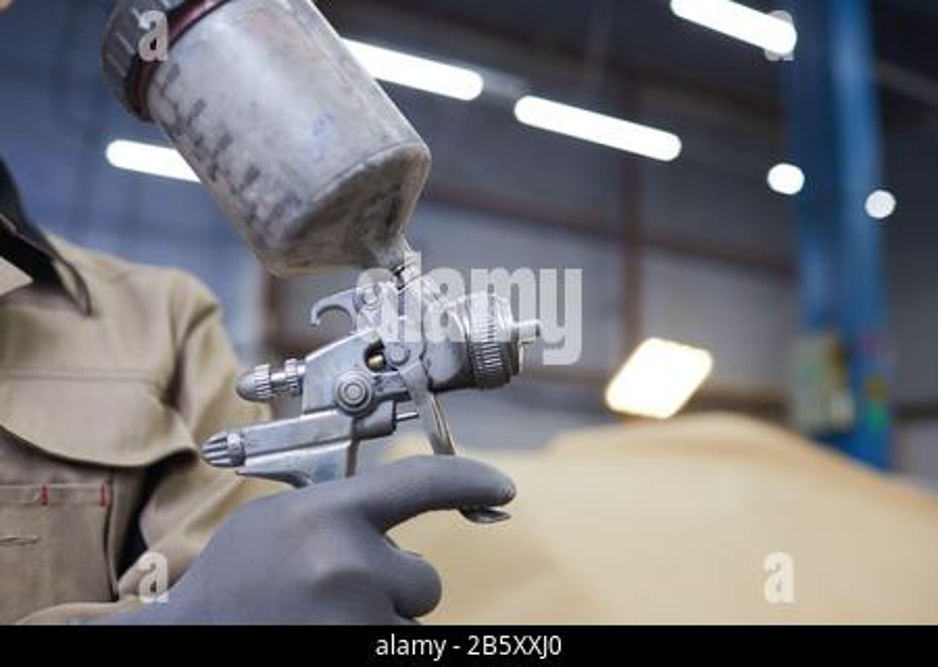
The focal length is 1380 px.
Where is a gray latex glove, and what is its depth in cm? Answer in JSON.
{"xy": [328, 549], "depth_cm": 56.8}
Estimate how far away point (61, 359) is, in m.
0.753
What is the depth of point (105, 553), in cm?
73.5
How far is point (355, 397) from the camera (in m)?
0.594
